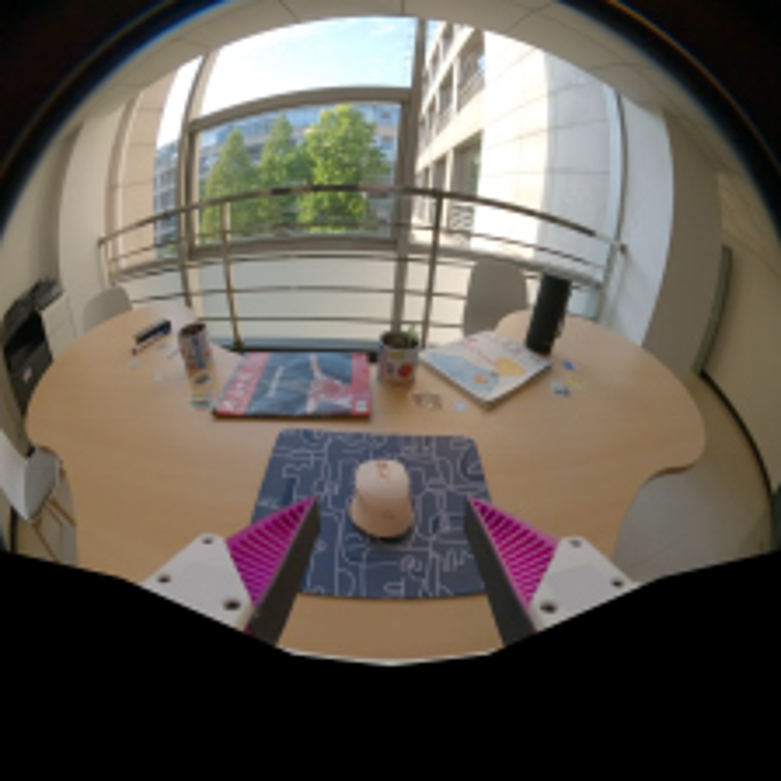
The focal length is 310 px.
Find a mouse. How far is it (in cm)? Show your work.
Pixel: (381, 507)
Endpoints: (357, 498), (409, 498)
Size in pixels = 409 - 357 = 52 px
Actual size ~ 5.8 cm
Depth = focal length * actual size / size in pixels = 310 * 5.8 / 52 = 34.6 cm
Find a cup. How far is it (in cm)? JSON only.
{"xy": [193, 339], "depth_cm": 53.2}
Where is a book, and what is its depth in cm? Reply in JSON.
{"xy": [263, 385], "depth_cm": 53.7}
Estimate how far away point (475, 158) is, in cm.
162.3
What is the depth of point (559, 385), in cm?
62.2
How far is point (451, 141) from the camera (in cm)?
148.8
